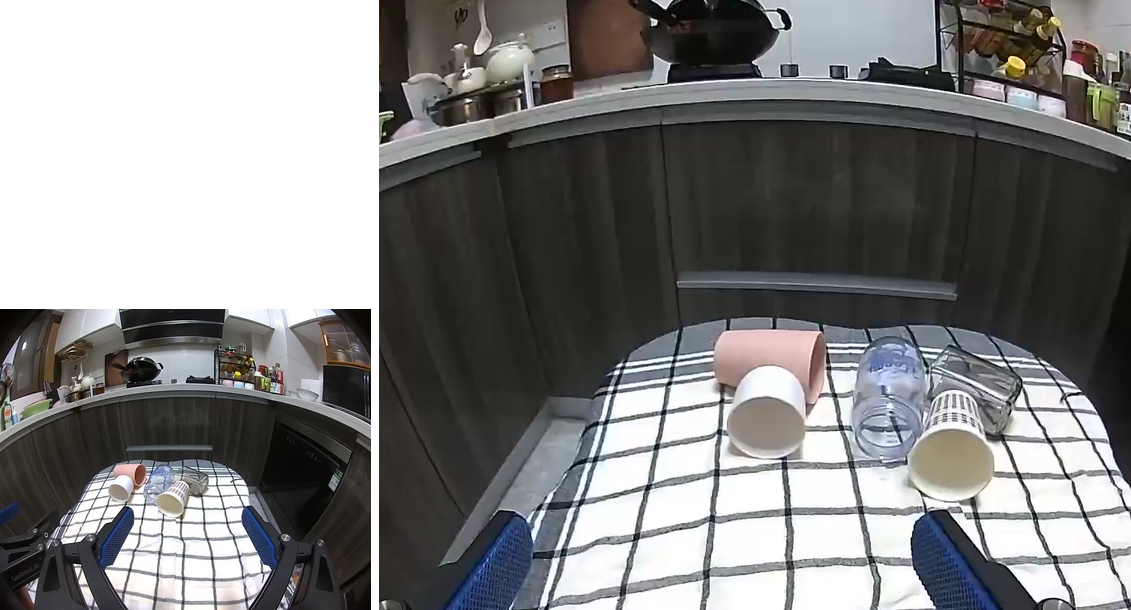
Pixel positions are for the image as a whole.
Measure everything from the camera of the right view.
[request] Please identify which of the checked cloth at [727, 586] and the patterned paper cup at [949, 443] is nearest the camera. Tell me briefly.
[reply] the checked cloth
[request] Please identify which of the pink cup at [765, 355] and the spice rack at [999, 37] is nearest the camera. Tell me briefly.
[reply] the pink cup
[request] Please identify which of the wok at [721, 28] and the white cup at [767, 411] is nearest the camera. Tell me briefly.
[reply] the white cup
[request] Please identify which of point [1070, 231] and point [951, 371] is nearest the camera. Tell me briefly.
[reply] point [951, 371]
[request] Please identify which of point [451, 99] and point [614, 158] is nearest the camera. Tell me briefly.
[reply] point [614, 158]
